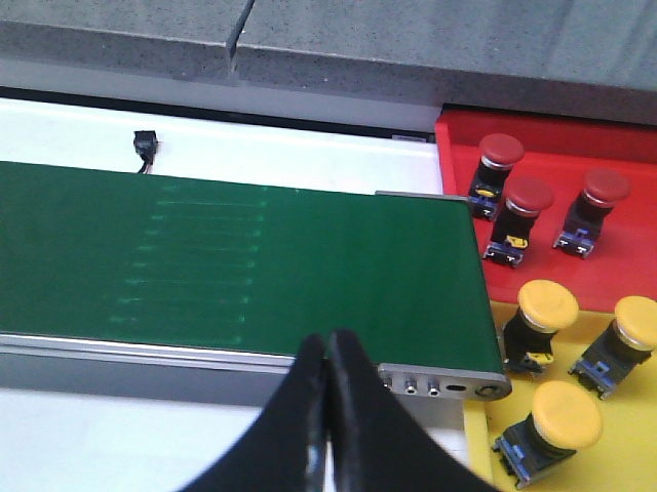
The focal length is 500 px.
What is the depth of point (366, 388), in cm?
8.6
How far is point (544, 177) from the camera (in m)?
0.531
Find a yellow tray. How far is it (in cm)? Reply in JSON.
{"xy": [621, 463], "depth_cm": 33.5}
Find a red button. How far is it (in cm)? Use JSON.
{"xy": [500, 148], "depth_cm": 43.6}
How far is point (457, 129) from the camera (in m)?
0.549
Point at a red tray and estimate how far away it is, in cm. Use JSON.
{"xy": [565, 148], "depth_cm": 55.3}
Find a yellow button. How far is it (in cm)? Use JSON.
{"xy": [567, 414], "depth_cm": 27.6}
